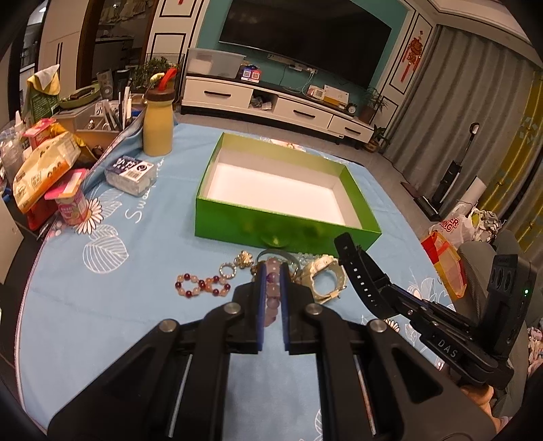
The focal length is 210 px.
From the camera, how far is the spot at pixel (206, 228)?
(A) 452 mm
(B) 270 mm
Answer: (B)
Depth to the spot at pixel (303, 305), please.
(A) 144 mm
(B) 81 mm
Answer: (B)
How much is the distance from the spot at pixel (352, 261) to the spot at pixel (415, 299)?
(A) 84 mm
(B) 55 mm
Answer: (A)
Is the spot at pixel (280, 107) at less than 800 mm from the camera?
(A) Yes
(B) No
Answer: (B)
